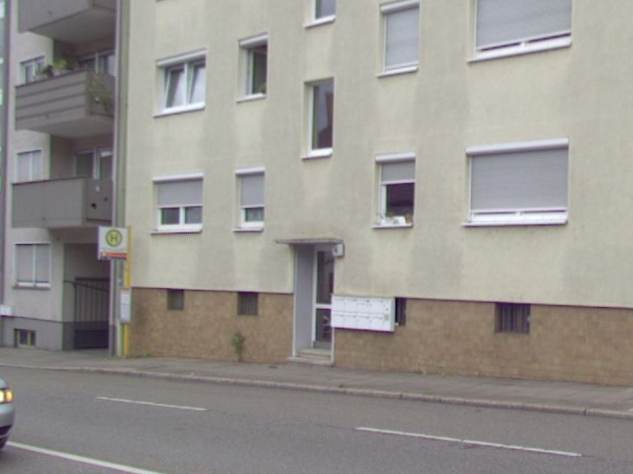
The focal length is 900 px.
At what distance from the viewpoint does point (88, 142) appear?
27.9 meters

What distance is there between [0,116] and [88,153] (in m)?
4.36

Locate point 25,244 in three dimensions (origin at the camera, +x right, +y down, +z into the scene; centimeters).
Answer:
(-853, 28, 2912)

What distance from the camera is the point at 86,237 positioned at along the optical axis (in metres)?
26.4

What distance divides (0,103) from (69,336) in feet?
27.5

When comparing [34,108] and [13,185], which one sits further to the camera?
[13,185]

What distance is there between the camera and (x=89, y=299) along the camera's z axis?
2793 cm

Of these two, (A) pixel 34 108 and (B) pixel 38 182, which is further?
(B) pixel 38 182

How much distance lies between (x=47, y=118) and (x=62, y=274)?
436cm

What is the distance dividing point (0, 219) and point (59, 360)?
22.1 ft

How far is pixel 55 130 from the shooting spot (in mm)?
27165

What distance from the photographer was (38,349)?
1117 inches

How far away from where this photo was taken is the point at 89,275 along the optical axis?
28.0 meters

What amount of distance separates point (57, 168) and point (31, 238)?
2226 millimetres

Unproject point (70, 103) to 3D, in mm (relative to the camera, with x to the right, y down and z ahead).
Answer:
(-6239, -3357, 25285)

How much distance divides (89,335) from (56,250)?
258 cm

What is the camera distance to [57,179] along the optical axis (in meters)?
28.5

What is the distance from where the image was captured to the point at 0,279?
30.3m

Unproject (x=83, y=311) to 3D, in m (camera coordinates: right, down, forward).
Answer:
(-6.61, 2.17, 27.80)

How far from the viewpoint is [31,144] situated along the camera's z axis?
29093mm
